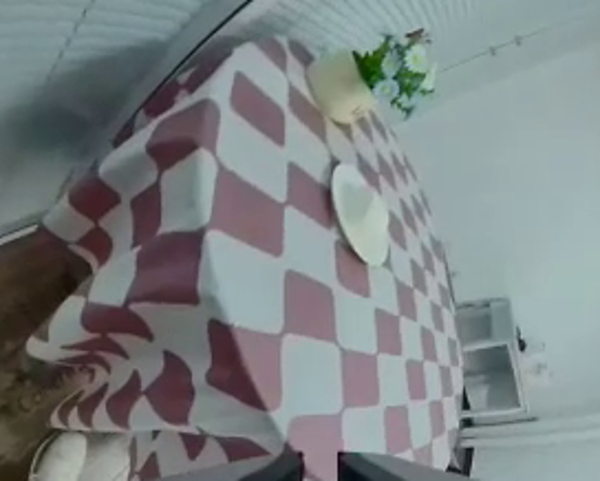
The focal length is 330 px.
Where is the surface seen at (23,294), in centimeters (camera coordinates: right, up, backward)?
(-63.1, -9.9, -64.1)

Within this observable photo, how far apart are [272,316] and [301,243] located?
3.77 inches

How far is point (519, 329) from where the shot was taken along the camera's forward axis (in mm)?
2594

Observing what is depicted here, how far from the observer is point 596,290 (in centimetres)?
215.6

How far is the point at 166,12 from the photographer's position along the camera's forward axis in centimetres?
36.8

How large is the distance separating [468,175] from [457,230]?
1.545 ft

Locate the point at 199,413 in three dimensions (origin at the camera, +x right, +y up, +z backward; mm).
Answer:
(-91, -149, -262)

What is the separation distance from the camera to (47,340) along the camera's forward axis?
0.363 meters

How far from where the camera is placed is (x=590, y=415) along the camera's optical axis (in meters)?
2.216

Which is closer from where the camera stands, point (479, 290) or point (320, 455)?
point (320, 455)

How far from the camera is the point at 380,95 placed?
0.437m

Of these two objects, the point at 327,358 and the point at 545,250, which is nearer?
the point at 327,358

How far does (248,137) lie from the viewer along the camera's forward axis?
1.094ft

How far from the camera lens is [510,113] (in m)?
2.094

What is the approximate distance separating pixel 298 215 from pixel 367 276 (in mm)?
144

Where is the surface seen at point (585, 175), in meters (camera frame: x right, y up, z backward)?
(2.079, 0.565, -1.972)

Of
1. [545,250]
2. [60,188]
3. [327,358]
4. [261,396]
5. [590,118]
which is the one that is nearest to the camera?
[261,396]

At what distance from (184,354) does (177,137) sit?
193 millimetres

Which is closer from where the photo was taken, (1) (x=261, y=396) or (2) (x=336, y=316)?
(1) (x=261, y=396)

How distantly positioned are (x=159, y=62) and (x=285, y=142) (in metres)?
0.245

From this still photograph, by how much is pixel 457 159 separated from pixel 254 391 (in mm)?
2599

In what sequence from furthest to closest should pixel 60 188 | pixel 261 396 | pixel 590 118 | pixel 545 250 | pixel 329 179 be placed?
pixel 545 250 > pixel 590 118 > pixel 60 188 > pixel 329 179 > pixel 261 396

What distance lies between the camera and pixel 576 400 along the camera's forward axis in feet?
8.171
